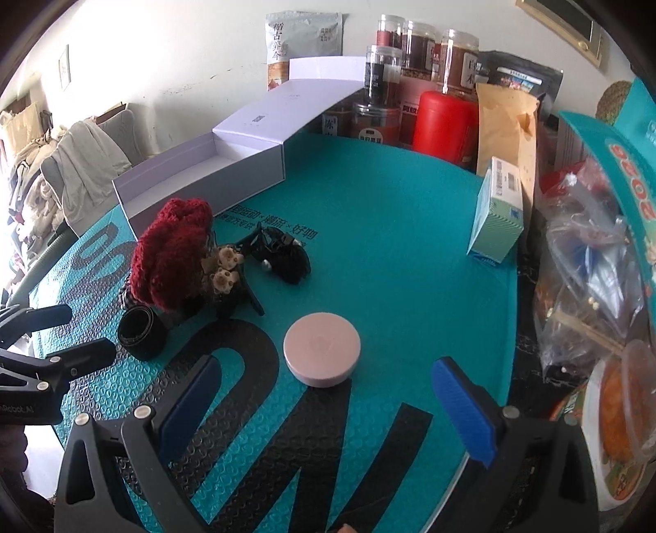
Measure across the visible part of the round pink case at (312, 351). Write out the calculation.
Physical size ≈ 4.9 cm
Endpoints: (285, 359), (360, 340)
Size in the image = √((360 - 285)² + (359 - 340)²) = 77 px
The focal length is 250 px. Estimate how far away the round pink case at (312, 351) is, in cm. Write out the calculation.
Depth = focal length · physical size / size in the image = 250 · 4.9 / 77 = 15.9 cm
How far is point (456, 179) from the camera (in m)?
0.311
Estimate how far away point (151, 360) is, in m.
0.165
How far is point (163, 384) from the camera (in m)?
0.152
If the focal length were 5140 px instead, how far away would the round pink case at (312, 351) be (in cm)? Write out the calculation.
Depth = focal length · physical size / size in the image = 5140 · 4.9 / 77 = 327.1 cm
